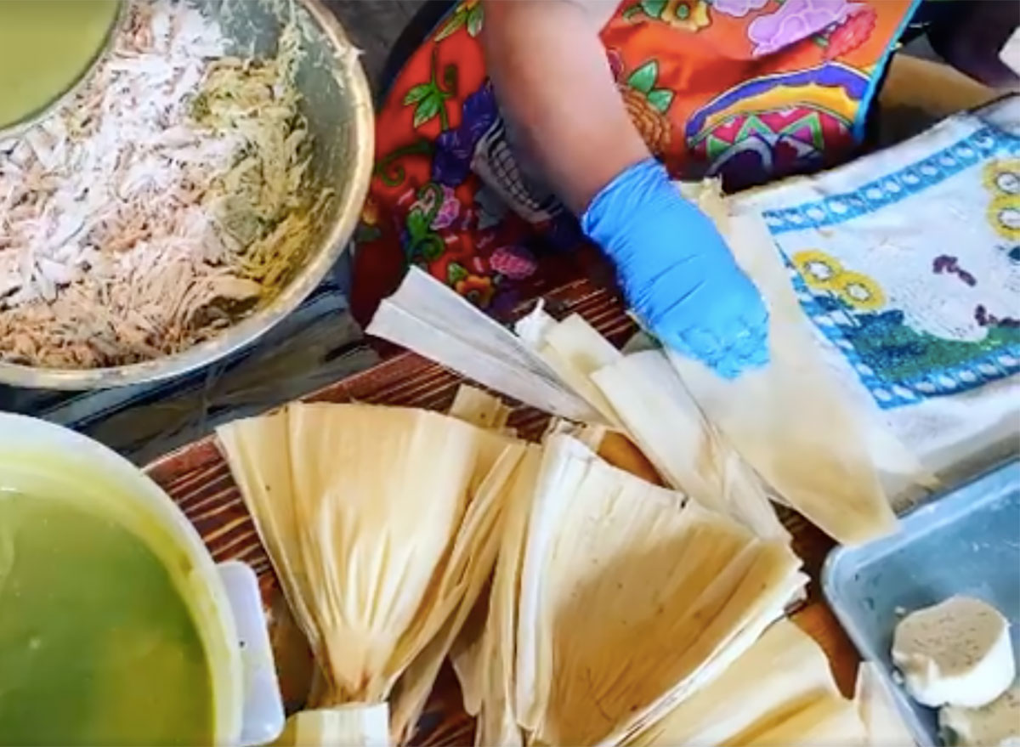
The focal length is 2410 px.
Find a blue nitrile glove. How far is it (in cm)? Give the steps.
Pixel: (679, 270)
Endpoints: (612, 181), (753, 366)
Span in the image = √((753 - 612)² + (366 - 181)²) = 233 px
Real span ≈ 14.1 cm
Depth = focal length × real span / span in the image = 2410 × 14.1 / 233 = 145.8 cm
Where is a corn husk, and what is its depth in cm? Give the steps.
Pixel: (791, 408)
Endpoints: (724, 228), (850, 543)
Span in the image = √((850 - 724)² + (543 - 228)²) = 339 px
Real span ≈ 19.9 cm
Depth = focal length × real span / span in the image = 2410 × 19.9 / 339 = 141.5 cm
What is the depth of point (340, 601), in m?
1.301
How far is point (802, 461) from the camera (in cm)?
139.3
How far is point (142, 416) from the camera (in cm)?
149.3
